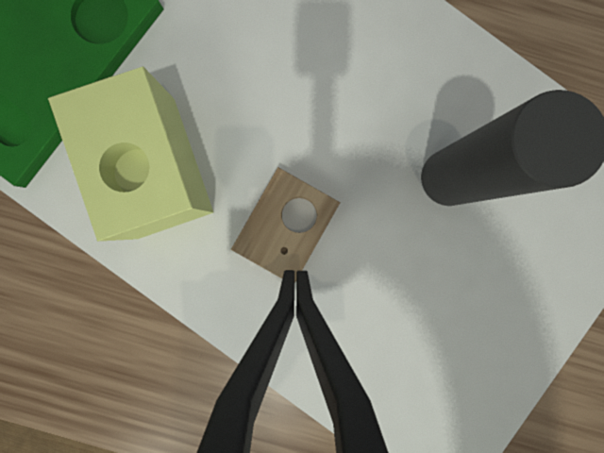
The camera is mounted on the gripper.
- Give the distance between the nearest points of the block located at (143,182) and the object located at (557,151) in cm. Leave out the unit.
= 14.5
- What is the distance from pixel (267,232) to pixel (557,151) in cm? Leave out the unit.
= 14.7
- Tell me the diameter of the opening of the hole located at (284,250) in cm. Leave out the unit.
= 0.5
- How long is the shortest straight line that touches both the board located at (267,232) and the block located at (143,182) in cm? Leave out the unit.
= 2.4
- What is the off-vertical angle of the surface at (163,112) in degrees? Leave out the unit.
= 1
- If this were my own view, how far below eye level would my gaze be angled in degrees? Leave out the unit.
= 89
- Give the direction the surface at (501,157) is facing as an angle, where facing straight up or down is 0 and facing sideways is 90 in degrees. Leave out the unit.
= 90
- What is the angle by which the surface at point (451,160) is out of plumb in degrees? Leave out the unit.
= 0
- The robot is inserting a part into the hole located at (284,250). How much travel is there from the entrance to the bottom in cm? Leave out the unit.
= 0.6
